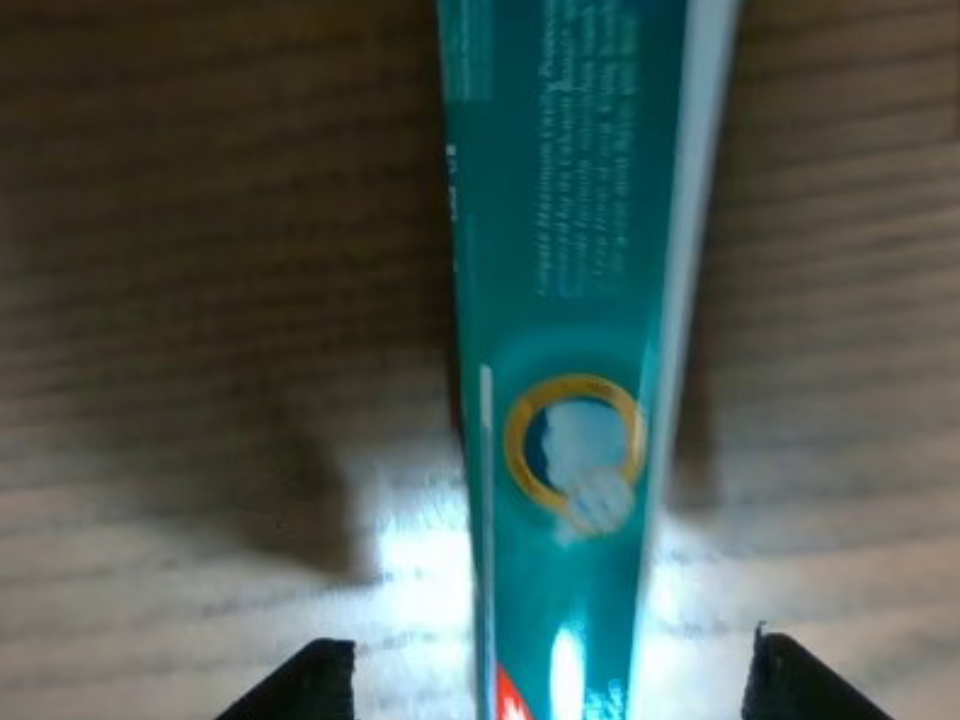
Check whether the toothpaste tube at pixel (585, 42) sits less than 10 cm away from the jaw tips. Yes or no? Yes
